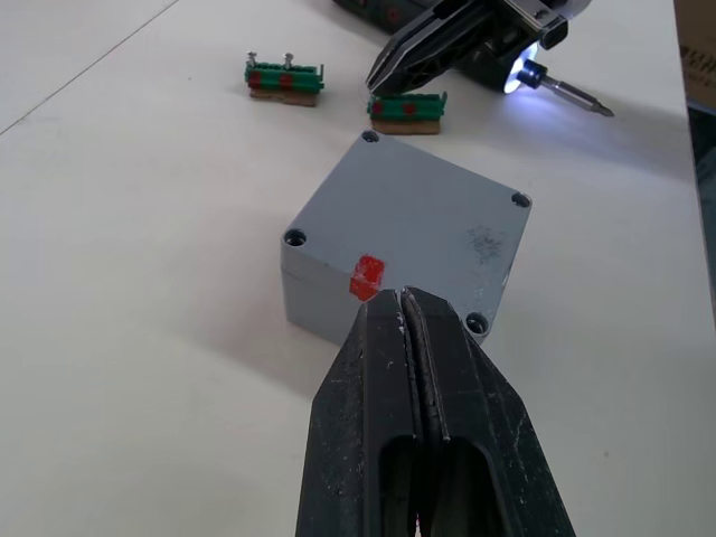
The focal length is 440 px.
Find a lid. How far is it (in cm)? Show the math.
Location: (430, 217)
Edges: (311, 198), (511, 264)
Apparent span = √((511 - 311)² + (264 - 198)²) = 211 px
Physical span ≈ 7.3 cm
Depth = focal length × physical span / apparent span = 440 × 7.3 / 211 = 15.2 cm
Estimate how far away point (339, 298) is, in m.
0.152
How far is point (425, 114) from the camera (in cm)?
26.1
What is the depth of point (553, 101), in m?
0.309
